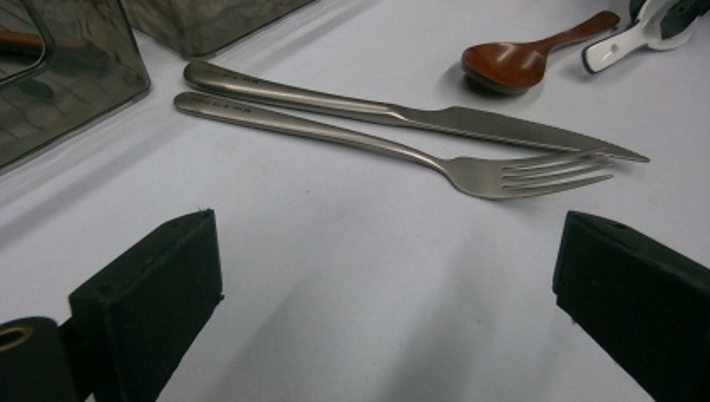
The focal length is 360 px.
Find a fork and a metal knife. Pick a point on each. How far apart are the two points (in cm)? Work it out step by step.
Fork: pixel (486, 180), depth ≈ 16.3 cm
Metal knife: pixel (474, 123), depth ≈ 18.2 cm
Gap across the image ≈ 3.0 cm
Depth gap = 18.2 − 16.3 = 1.9 cm
Total distance = √(gap across the image² + depth gap²) = √(3.0² + 1.9²) = 3.6 cm
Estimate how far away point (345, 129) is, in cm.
16.9
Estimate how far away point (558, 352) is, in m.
0.122
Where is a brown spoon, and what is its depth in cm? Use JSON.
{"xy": [504, 64], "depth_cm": 20.6}
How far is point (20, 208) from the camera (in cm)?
13.3
